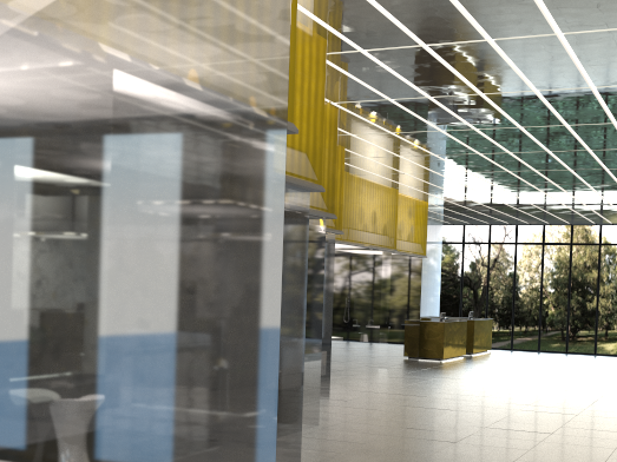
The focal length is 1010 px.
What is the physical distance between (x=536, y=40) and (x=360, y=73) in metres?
3.03

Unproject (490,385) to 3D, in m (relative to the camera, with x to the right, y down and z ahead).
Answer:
(5.07, 4.39, 28.84)

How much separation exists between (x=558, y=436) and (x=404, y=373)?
529 inches

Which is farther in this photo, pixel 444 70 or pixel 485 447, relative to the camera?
pixel 485 447

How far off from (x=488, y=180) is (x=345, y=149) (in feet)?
24.4

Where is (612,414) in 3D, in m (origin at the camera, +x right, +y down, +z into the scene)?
(6.69, 4.10, 23.03)

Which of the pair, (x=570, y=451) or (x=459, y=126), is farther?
(x=459, y=126)

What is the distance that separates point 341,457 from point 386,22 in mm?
6366

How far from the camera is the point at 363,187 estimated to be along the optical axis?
30.5 meters

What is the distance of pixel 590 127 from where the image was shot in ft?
68.7

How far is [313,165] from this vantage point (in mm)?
13567

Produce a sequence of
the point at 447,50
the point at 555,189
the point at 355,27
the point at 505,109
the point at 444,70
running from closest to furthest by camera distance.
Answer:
the point at 355,27, the point at 447,50, the point at 444,70, the point at 505,109, the point at 555,189

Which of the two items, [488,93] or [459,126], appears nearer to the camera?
[488,93]

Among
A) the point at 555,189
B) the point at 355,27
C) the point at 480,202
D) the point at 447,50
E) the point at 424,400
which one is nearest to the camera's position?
the point at 355,27

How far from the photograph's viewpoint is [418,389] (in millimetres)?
26817

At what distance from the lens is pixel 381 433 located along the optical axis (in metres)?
18.1

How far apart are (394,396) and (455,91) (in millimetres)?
9646

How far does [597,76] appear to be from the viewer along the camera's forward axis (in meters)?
16.1

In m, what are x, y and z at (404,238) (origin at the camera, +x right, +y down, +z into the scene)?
(3.29, 0.32, 35.63)

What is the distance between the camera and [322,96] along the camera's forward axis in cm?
1386

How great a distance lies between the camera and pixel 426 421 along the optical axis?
20.1 metres

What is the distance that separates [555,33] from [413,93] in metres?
4.24

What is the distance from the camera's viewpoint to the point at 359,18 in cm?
1290
